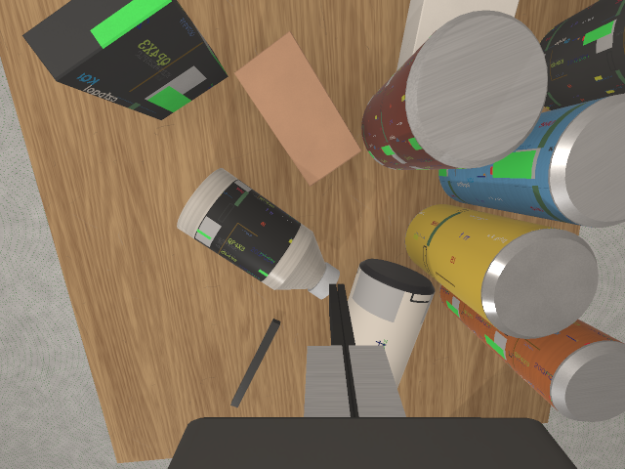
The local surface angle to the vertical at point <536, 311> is 90 deg.
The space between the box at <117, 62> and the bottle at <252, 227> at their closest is 62 millimetres.
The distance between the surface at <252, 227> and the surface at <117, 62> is 117 millimetres.
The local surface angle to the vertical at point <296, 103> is 90 deg.
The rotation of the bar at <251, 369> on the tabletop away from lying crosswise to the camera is 64 deg.
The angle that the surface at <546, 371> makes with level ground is 90 deg.
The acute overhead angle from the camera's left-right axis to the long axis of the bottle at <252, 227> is 36 deg.
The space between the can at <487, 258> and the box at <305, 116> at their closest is 82 millimetres.
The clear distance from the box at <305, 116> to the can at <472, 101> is 10 millimetres.
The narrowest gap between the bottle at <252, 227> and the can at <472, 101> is 82 millimetres.
